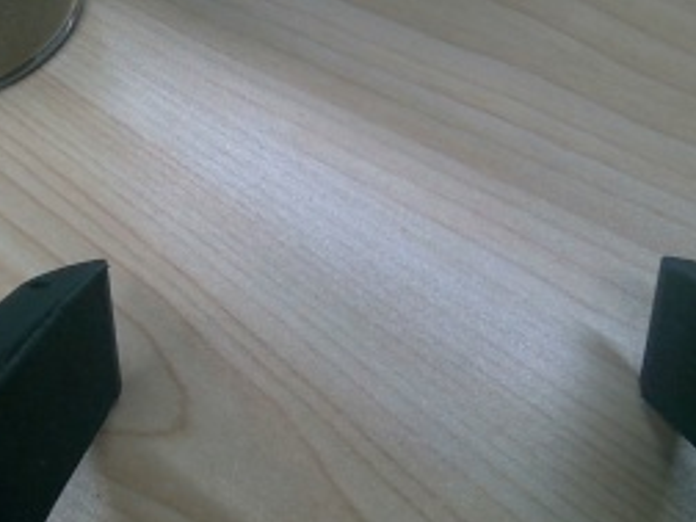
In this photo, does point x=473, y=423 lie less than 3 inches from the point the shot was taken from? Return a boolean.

False

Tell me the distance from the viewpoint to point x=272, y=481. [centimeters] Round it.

9

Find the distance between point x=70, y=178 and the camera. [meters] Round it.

0.11

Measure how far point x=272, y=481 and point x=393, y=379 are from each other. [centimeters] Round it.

2

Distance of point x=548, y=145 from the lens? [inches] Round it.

5

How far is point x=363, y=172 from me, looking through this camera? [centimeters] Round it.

11

